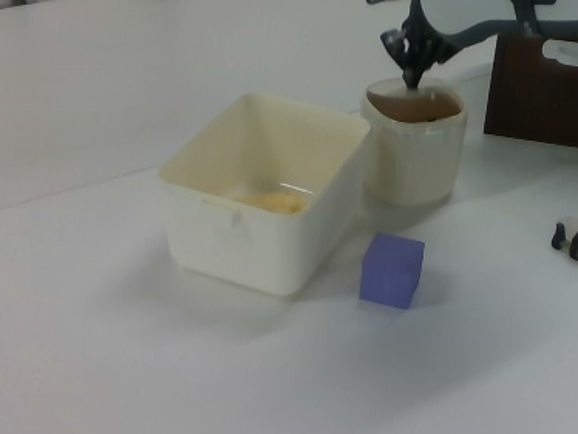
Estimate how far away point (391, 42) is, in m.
1.13
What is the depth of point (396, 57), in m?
1.15
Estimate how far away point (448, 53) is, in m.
1.18
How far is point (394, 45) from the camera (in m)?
1.13
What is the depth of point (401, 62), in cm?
115.9
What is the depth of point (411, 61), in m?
1.18
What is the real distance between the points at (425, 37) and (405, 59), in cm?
4.3
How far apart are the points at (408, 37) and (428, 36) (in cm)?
2.5
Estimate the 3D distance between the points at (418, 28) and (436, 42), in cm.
4.6
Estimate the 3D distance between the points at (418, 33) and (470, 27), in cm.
23.5
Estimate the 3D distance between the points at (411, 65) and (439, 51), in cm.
4.3
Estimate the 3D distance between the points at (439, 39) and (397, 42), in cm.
5.3
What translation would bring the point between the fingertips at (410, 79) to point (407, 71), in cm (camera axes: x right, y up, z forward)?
-0.4, 0.7, -2.7
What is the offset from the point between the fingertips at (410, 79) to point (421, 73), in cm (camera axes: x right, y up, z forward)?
1.4, 0.5, -2.5
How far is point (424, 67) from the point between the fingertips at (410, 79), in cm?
4.1
